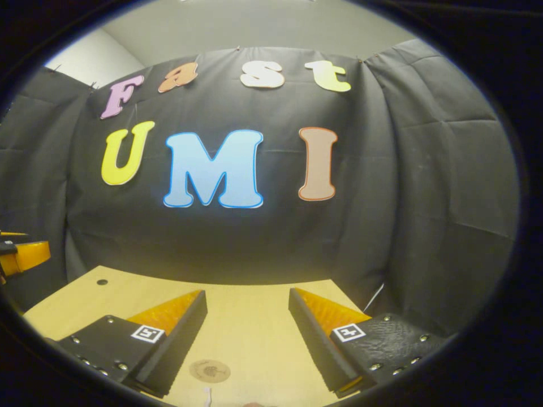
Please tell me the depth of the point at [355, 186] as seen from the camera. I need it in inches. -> I'd say 24.9 in.
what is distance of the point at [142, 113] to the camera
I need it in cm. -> I'd estimate 59.2 cm.
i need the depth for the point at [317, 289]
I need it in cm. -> Looks like 60.2 cm.
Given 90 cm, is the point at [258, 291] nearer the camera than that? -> Yes
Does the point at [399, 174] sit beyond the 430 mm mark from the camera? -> Yes
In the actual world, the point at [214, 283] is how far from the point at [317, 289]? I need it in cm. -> Looks like 40.4 cm.
